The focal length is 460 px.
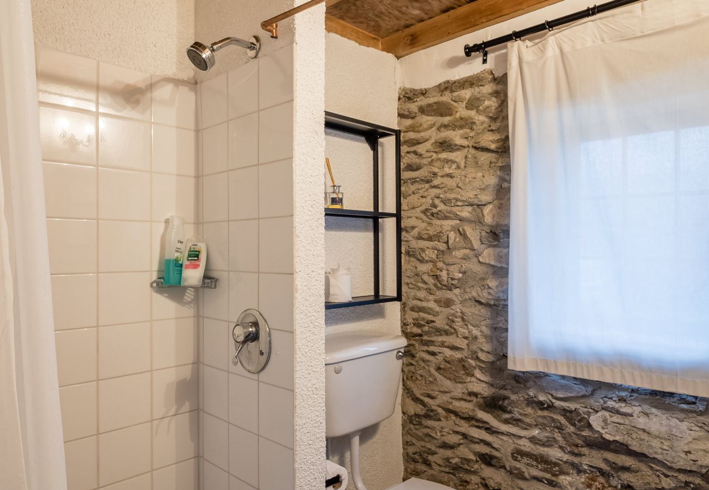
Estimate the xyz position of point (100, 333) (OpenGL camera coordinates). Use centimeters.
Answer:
(-75, -26, -137)

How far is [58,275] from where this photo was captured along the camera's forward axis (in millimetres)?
1292

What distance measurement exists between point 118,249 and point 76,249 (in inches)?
4.4

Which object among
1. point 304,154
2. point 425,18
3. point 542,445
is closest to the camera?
point 304,154

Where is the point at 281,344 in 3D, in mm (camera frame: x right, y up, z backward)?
(-198, -273, -1269)

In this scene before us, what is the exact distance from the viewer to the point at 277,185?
128 centimetres

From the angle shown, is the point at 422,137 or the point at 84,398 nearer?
the point at 84,398

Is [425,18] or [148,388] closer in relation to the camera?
[148,388]

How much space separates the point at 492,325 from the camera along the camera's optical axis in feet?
6.31

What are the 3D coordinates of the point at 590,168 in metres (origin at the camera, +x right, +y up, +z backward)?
(0.83, 0.27, -1.63)

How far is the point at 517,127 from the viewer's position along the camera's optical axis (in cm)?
176

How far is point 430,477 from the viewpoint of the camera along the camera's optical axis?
83.9 inches

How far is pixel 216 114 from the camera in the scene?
1498 millimetres

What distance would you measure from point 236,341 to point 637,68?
1551mm

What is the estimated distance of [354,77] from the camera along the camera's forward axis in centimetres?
211

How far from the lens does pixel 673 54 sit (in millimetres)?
1464

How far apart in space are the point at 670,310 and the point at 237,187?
140cm

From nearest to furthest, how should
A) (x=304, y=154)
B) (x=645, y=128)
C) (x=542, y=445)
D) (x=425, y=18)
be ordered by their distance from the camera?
1. (x=304, y=154)
2. (x=645, y=128)
3. (x=542, y=445)
4. (x=425, y=18)

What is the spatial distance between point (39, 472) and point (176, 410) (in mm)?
1010

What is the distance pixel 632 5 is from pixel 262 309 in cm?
157

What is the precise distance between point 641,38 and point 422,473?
1962 mm

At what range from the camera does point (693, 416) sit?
4.84 feet

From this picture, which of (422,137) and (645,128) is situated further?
(422,137)
